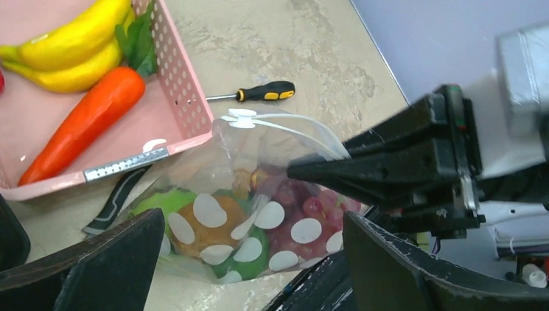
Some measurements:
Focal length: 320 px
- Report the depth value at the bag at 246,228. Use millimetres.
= 271
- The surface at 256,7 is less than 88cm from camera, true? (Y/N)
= Y
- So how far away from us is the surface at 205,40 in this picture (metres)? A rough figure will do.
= 0.49
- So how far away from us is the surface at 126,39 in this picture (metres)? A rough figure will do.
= 0.37
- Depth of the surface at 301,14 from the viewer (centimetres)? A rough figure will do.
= 63
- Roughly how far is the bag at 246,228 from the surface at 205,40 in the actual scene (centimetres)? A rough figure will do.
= 34
